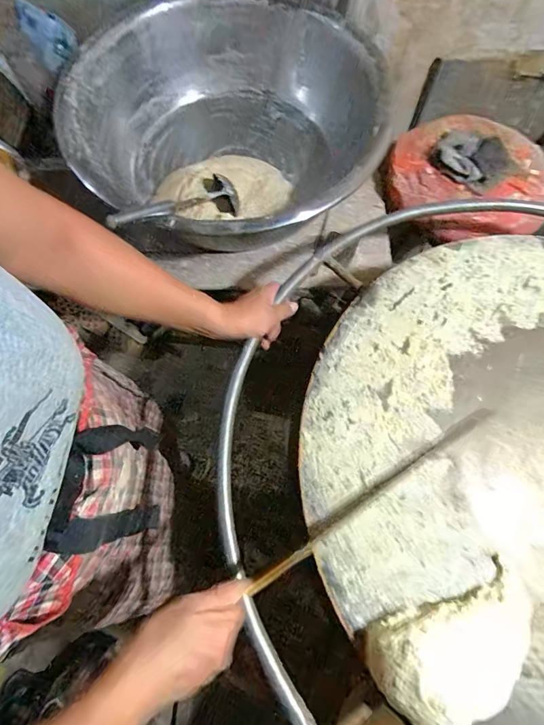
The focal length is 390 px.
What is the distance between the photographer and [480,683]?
0.361m

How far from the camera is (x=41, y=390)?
0.251 m

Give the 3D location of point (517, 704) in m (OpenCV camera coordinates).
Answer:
(0.237, 0.331, 0.388)

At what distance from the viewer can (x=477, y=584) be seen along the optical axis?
0.414 meters

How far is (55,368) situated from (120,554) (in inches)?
15.48

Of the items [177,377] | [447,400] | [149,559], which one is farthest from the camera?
[177,377]

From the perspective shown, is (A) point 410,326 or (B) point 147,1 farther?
(B) point 147,1

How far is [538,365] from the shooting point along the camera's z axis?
19.73 inches

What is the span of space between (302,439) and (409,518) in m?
0.144

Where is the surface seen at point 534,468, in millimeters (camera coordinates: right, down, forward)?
(305, 123, 462)

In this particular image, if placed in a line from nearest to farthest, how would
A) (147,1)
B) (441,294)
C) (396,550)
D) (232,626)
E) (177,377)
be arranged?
(232,626) → (396,550) → (441,294) → (147,1) → (177,377)

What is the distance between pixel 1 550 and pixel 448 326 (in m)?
0.510

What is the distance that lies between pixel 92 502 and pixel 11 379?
7.36 inches

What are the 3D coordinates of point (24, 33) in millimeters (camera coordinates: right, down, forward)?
(-527, -699, 820)

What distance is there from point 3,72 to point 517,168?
105.8cm

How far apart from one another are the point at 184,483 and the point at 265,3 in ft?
4.055

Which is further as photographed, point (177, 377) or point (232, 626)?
point (177, 377)

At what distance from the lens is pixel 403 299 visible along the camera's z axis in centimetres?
53.2

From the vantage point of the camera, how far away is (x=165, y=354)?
136.5cm

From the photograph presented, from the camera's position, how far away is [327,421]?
476 mm

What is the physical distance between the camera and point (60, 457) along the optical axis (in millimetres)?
266

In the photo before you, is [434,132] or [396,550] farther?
[434,132]

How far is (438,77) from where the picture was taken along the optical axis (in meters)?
0.949
